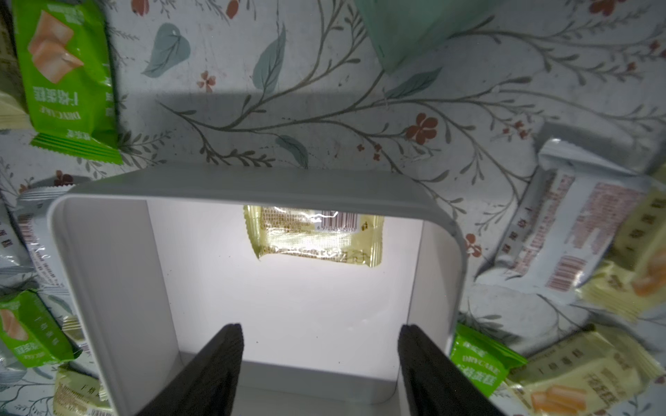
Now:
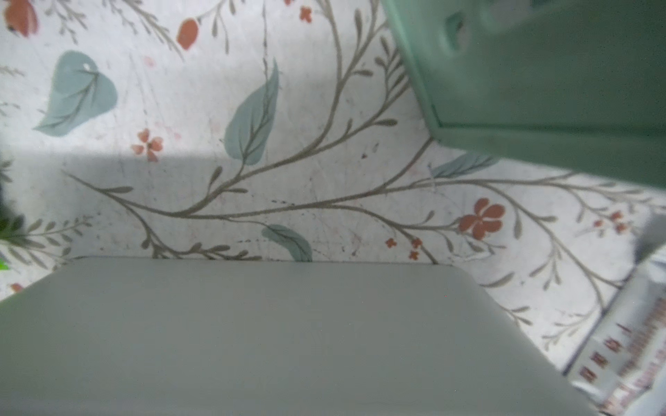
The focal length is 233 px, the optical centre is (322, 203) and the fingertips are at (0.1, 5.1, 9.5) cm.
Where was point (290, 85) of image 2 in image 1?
[292, 38]
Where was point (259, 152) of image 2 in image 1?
[274, 84]
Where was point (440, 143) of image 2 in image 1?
[388, 73]
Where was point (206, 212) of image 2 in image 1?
[240, 127]
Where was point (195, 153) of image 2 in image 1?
[235, 86]
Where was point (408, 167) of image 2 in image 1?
[369, 92]
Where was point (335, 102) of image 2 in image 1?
[320, 48]
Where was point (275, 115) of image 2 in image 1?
[283, 58]
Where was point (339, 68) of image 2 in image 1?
[322, 25]
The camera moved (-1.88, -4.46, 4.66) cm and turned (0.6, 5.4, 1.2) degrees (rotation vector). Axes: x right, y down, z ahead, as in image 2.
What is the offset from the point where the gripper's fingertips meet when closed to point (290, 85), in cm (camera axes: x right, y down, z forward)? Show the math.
Same point in image 1: (292, 38)
Lens distortion: small, but non-square pixels can throw off triangulation
Depth by eye ≈ 7.9 cm
Right of the camera ≈ -1.1 cm
Down from the camera ≈ -3.7 cm
From the fingertips = (right, down, depth) - fingertips = (-1.1, -3.7, 7.9) - (0.1, 5.1, 9.5) = (-1.2, -8.8, -1.6) cm
Between the fingers? no
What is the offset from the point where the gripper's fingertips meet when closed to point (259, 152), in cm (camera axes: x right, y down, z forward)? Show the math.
Same point in image 1: (274, 84)
Lens distortion: small, but non-square pixels can throw off triangulation
Depth by eye ≈ 8.6 cm
Right of the camera ≈ -2.3 cm
Down from the camera ≈ -1.7 cm
From the fingertips = (right, down, depth) - fingertips = (-2.3, -1.7, 8.6) - (0.1, 5.1, 9.5) = (-2.4, -6.8, -0.9) cm
Between the fingers? no
